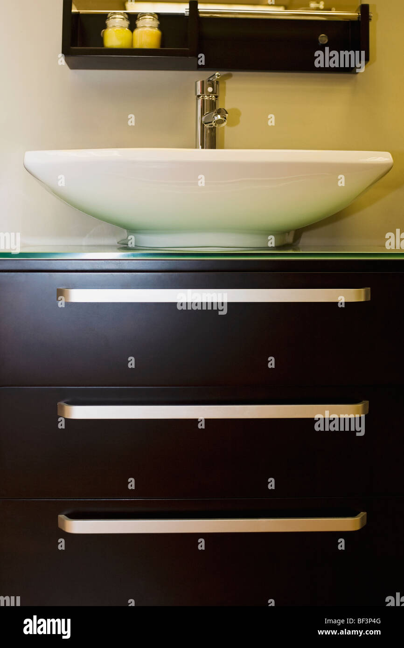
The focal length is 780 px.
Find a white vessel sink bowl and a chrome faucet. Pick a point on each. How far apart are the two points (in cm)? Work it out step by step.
White vessel sink bowl: pixel (208, 189), depth ≈ 101.4 cm
Chrome faucet: pixel (208, 111), depth ≈ 124.8 cm
Difference in the image plane ≈ 16.6 cm
Depth difference = 124.8 − 101.4 = 23.4 cm
Straight-line distance = √(difference in the image plane² + depth difference²) = √(16.6² + 23.4²) = 28.7 cm
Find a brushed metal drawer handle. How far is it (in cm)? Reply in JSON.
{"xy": [212, 295], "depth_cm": 98.4}
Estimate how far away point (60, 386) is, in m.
0.998
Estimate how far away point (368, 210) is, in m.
1.387
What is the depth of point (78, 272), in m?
0.981
